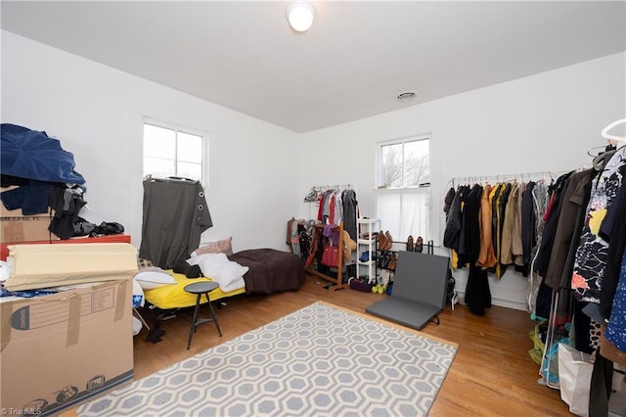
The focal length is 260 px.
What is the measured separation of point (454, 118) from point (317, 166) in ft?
7.84

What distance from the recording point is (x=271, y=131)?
4641 mm

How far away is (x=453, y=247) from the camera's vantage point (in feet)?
10.1

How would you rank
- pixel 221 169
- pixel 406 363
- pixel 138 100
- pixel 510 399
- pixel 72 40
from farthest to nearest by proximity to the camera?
pixel 221 169 > pixel 138 100 > pixel 72 40 > pixel 406 363 > pixel 510 399

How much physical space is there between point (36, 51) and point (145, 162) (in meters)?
1.30

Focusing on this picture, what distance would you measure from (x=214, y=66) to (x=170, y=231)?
206cm

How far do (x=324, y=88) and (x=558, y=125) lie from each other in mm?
2643

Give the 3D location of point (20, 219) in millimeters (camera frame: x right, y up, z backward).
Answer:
(-2301, -88, -2012)

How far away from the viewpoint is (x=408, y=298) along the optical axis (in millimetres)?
3094

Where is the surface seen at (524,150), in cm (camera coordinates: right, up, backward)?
(246, 68, -297)

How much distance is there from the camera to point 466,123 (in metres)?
3.35

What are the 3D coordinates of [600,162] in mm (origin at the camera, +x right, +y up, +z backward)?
(1617, 256, -1442)

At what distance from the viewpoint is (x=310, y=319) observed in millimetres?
2734

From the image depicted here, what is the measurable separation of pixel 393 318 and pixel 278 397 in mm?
1463

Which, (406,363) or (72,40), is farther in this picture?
(72,40)

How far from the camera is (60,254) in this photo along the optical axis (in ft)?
5.20

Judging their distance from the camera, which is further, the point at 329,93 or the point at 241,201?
the point at 241,201

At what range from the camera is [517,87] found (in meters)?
3.00

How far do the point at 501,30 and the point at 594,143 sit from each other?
62.9 inches

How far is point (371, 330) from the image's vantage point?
8.19 ft

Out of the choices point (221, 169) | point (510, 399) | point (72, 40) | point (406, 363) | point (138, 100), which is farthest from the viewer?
point (221, 169)

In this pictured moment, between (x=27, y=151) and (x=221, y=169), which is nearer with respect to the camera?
(x=27, y=151)

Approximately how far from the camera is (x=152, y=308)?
115 inches
